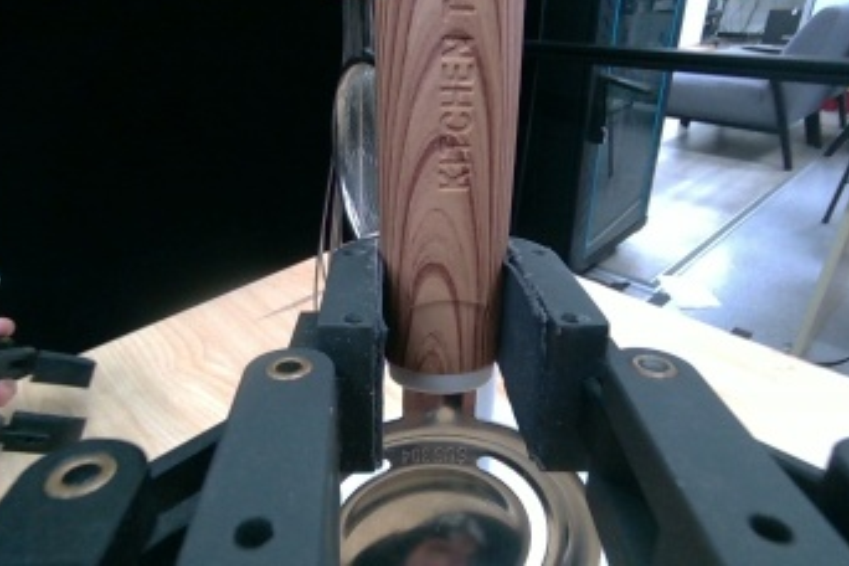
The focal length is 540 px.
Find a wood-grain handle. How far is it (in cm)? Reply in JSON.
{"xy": [450, 157], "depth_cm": 8.6}
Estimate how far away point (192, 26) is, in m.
1.076
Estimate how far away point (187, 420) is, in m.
0.413
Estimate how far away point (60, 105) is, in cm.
98.7
